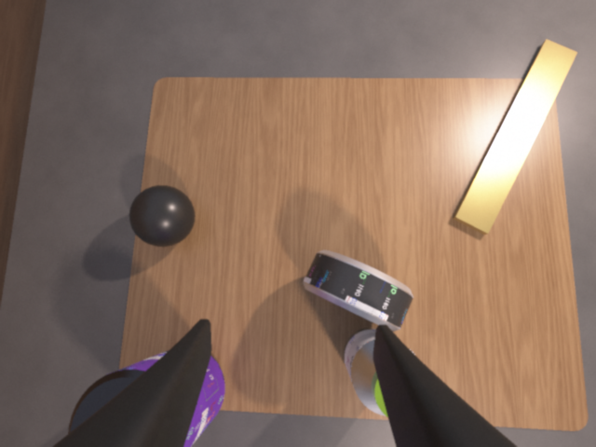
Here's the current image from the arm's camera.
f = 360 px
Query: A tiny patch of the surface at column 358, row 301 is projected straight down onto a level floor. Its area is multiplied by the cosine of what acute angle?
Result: 1 degree
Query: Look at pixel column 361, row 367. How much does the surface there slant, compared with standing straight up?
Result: 23 degrees
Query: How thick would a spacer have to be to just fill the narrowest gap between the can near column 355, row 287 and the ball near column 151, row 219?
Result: 114 mm
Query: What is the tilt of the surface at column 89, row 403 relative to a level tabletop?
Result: 0 degrees
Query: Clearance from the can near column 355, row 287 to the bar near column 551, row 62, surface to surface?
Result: 91 mm
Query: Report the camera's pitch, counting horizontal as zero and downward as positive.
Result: 79 degrees
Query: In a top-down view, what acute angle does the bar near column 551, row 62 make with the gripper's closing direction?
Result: 62 degrees
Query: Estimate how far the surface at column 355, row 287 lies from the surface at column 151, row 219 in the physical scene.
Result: 177 mm
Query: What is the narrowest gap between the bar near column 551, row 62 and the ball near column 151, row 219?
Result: 243 mm
